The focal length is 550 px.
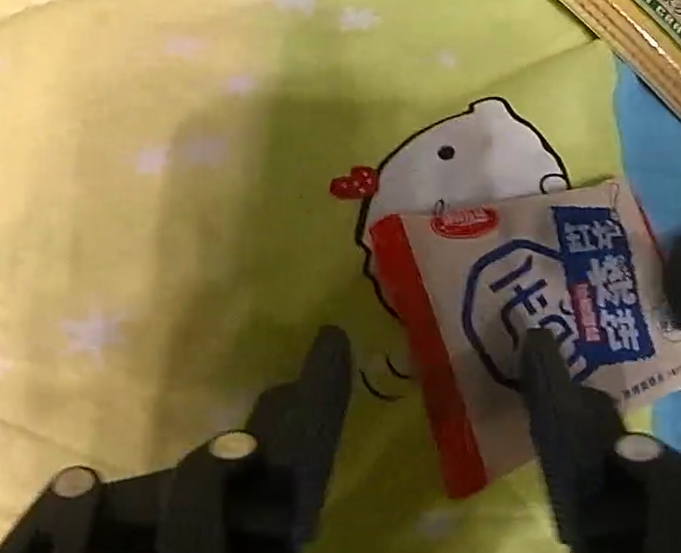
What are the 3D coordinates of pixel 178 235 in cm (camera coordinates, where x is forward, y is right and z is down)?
(14.0, -4.3, -1.0)

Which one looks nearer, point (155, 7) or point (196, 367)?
point (196, 367)

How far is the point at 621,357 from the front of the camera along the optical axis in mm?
133

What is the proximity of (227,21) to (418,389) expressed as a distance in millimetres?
124

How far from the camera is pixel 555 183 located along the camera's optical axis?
0.539 ft

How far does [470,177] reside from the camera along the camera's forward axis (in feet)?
0.52

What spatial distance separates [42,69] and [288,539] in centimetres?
14.3

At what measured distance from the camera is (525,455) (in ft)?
0.40

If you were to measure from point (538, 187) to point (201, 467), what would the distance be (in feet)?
0.43

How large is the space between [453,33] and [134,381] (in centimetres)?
14.8

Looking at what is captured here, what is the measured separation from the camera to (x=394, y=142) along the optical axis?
15.8 cm

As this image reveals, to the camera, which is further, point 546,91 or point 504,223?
point 546,91

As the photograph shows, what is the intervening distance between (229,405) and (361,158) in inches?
3.04

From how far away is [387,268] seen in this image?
138mm

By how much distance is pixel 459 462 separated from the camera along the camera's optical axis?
0.12 metres

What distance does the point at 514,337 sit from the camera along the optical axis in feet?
0.43

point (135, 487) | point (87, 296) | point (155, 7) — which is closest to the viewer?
point (135, 487)

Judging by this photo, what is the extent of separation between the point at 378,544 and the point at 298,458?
59 mm

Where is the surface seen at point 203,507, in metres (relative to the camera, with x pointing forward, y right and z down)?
(0.070, -0.020, 0.032)

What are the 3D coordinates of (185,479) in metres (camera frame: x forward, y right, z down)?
(0.075, -0.024, 0.030)

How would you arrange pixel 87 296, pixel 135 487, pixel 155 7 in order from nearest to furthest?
pixel 135 487, pixel 87 296, pixel 155 7

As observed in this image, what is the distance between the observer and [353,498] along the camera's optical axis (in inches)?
5.03
